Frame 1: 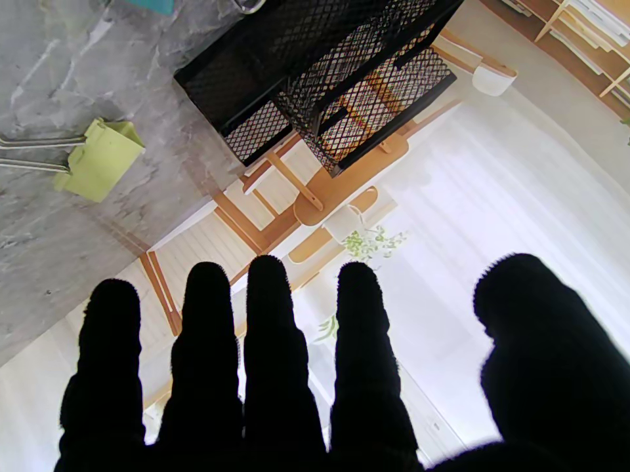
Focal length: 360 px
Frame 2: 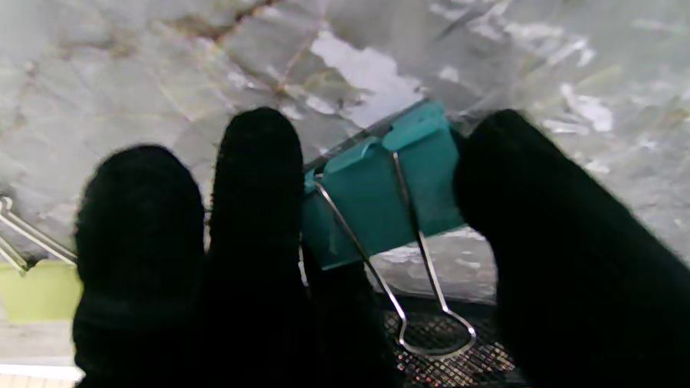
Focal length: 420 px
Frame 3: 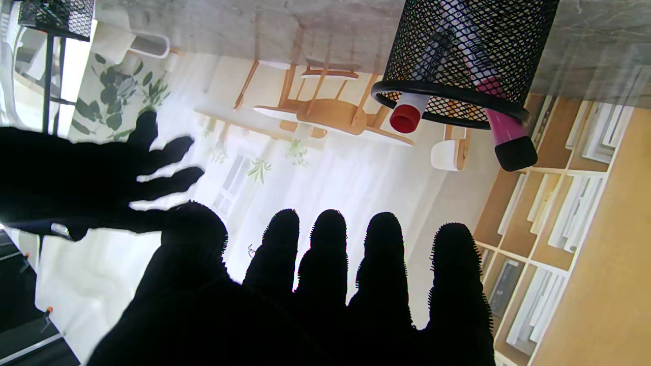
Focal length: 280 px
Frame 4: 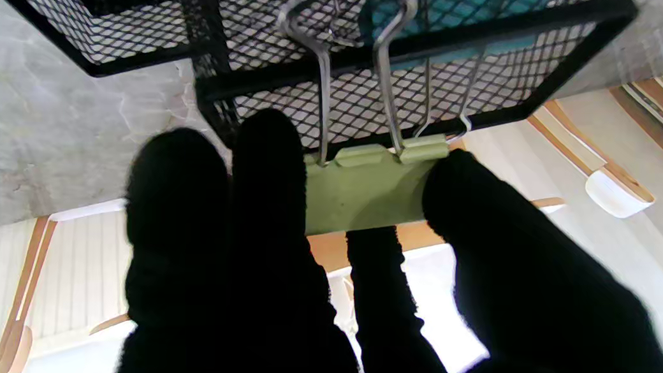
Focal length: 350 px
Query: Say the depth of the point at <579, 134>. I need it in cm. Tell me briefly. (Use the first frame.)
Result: 47.7 cm.
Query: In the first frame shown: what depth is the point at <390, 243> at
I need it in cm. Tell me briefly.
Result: It's 46.5 cm away.
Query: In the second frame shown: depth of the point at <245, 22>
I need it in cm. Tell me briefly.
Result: 7.5 cm, roughly.
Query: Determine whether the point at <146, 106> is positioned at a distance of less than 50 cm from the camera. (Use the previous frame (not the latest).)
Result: no
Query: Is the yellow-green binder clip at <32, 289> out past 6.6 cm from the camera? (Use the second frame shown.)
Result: yes
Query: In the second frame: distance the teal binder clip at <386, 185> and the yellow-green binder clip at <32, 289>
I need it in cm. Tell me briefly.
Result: About 15.3 cm.
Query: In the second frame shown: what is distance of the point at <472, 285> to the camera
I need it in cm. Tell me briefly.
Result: Estimated at 21.5 cm.
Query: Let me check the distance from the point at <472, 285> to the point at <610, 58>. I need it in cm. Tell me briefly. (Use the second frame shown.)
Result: About 14.8 cm, straight-line.
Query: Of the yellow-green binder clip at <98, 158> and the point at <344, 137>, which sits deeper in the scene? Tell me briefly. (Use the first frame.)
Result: Looks like the point at <344, 137>.
